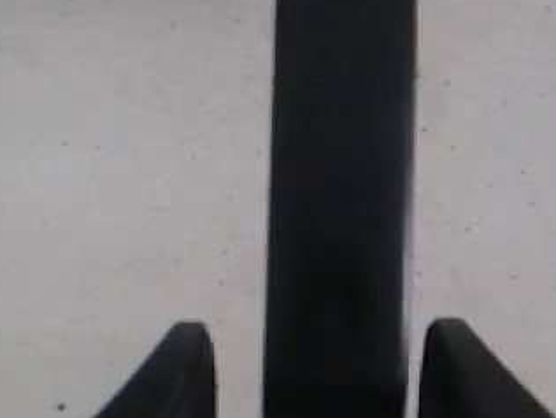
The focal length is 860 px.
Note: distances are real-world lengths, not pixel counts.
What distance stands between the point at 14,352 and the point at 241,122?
0.064 m

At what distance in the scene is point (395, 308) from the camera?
0.340 ft

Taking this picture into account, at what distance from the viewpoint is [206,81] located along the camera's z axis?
186 mm

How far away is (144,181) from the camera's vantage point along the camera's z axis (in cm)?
18.2

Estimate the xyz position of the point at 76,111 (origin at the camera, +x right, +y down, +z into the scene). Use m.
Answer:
(-0.043, -0.021, 0.186)

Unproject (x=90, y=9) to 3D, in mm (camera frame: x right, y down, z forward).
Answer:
(-41, -44, 190)

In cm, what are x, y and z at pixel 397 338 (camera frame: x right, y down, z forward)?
(1.4, 1.5, 10.4)

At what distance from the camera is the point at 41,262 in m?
0.181

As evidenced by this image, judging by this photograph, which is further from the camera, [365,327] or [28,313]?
[28,313]

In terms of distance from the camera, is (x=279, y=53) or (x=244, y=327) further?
(x=244, y=327)

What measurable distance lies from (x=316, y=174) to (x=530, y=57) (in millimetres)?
95

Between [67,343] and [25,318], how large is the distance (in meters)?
0.010

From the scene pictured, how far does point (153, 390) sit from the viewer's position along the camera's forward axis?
97mm

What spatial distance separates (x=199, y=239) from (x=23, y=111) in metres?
0.047

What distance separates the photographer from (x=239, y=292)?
0.177 metres

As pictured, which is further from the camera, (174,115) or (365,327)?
(174,115)

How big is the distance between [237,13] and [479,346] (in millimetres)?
105

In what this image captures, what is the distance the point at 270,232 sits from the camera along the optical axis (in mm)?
108

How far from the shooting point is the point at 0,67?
0.189 metres

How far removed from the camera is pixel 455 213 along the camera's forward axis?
0.580ft
